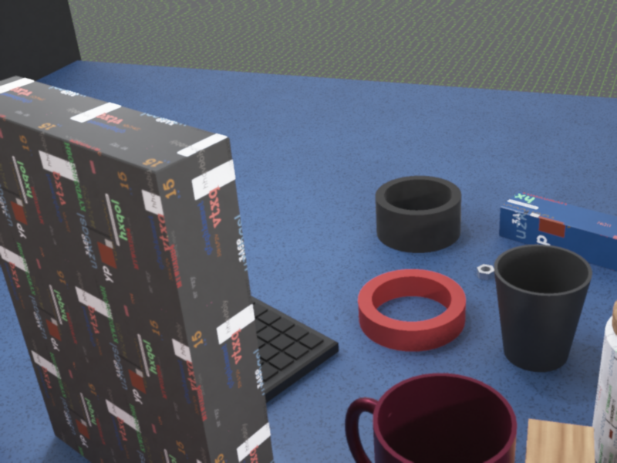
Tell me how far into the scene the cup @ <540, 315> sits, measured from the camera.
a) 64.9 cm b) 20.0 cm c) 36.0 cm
a
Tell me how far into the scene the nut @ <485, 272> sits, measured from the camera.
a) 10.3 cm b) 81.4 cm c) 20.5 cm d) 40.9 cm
b
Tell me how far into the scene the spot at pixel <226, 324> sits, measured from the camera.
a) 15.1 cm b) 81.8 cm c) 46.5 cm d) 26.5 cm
c
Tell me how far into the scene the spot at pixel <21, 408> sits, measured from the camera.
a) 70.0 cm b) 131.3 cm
a
